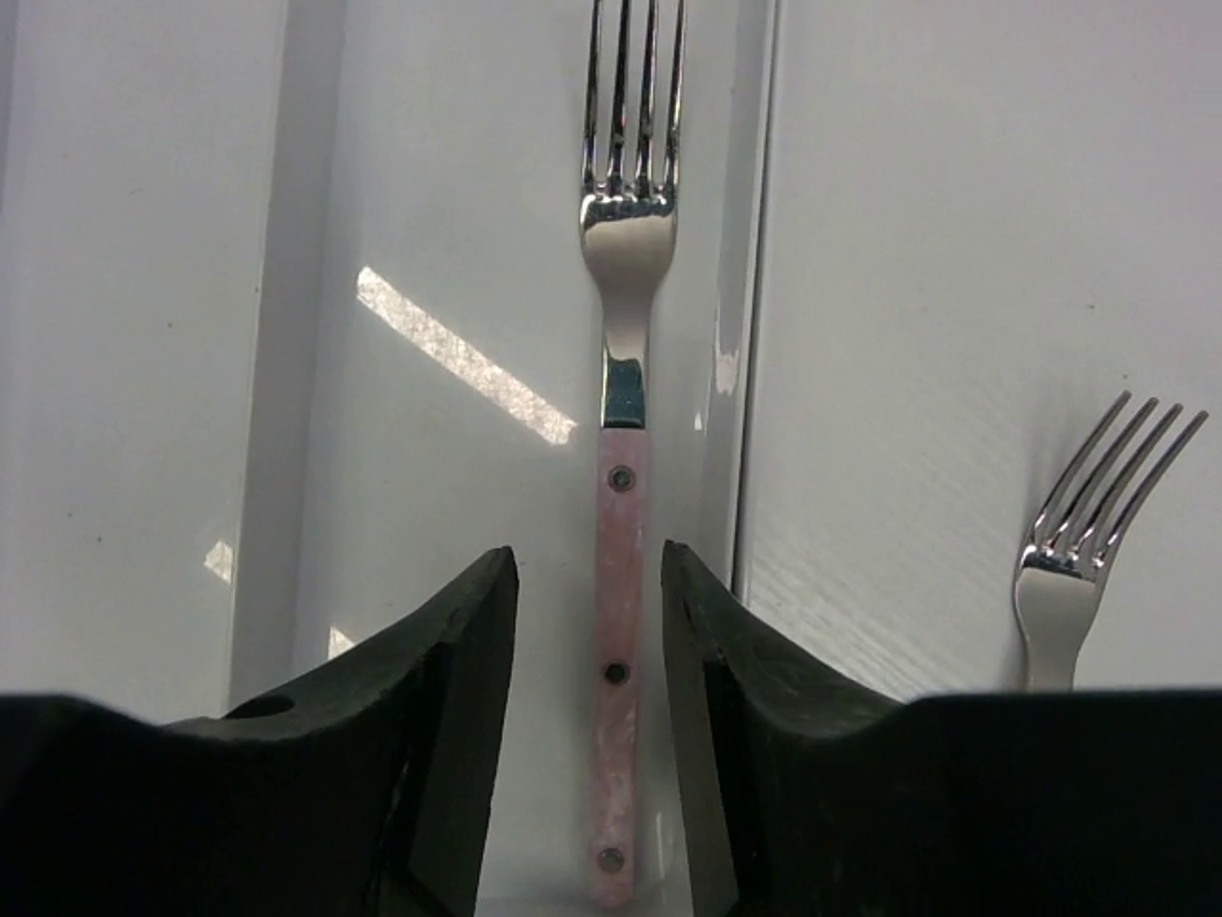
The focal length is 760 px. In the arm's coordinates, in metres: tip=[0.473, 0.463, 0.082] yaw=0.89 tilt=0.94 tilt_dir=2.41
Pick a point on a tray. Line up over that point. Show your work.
Tray: at (442, 230)
Where the gripper would land: (585, 553)
Offset right in the picture ≈ -0.034 m
Offset up in the picture ≈ 0.079 m
Picture right, in the arm's axes = (cos(yaw), sin(yaw)) = (cos(0.89), sin(0.89)) = (0.629, 0.777)
Picture up, in the arm's axes = (-sin(yaw), cos(yaw)) = (-0.777, 0.629)
Move = offset right × picture right + offset up × picture up = -0.034 × (0.629, 0.777) + 0.079 × (-0.777, 0.629) = (-0.083, 0.023) m
Target = tip + move = (0.473, 0.463) + (-0.083, 0.023) = (0.390, 0.486) m
Length of the move = √((-0.083)² + 0.023²) = 0.086 m
Already lined up (within 0.02 m)? 0.086 ≥ 0.02, so no
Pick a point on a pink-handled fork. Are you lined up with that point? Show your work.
Pink-handled fork: at (629, 237)
Where the gripper would land: (585, 553)
Offset right in the picture ≈ 0.011 m
Offset up in the picture ≈ 0.074 m
Picture right, in the arm's axes = (cos(yaw), sin(yaw)) = (cos(0.89), sin(0.89)) = (0.629, 0.777)
Picture up, in the arm's axes = (-sin(yaw), cos(yaw)) = (-0.777, 0.629)
Move = offset right × picture right + offset up × picture up = 0.011 × (0.629, 0.777) + 0.074 × (-0.777, 0.629) = (-0.051, 0.055) m
Target = tip + move = (0.473, 0.463) + (-0.051, 0.055) = (0.422, 0.518) m
Length of the move = √((-0.051)² + 0.055²) = 0.075 m
Lined up (within 0.02 m)? 0.075 ≥ 0.02, so no
